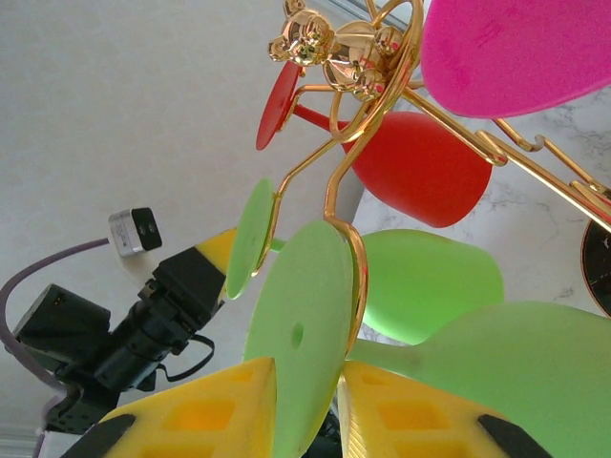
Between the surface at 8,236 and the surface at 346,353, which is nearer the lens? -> The surface at 346,353, I think.
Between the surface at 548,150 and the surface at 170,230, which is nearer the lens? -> The surface at 548,150, I think.
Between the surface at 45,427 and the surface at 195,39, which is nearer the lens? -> The surface at 45,427, I think.
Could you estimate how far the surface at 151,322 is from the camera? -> Its depth is about 34.4 centimetres.
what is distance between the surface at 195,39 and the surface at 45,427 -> Somewhere around 64.2 centimetres.
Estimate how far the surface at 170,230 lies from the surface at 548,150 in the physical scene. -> Somewhere around 62.7 centimetres.
